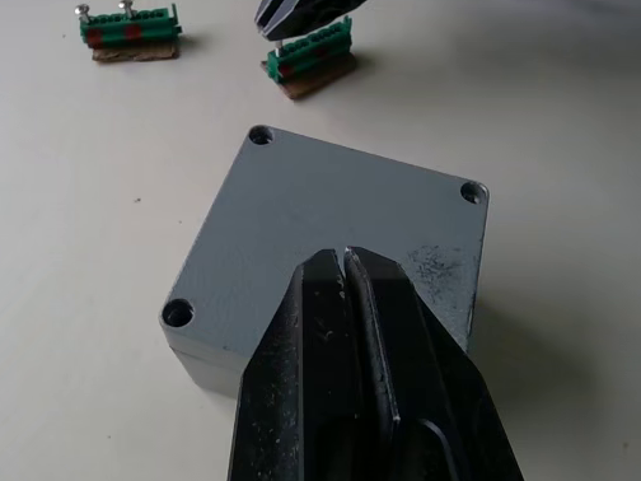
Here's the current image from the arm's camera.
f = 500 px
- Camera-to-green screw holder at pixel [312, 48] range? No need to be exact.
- Measured from the camera, the green screw holder at pixel [312, 48] is 24 centimeters away.
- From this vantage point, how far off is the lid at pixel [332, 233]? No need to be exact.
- The lid at pixel [332, 233] has a depth from the camera of 14 centimeters.
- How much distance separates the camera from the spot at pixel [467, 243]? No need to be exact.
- The camera sees the spot at pixel [467, 243] at a depth of 14 centimeters.
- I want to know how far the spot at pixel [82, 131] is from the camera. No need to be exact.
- The spot at pixel [82, 131] lies at roughly 23 centimeters from the camera.
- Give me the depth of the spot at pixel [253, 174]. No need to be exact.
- In this image, the depth of the spot at pixel [253, 174] is roughly 15 centimeters.
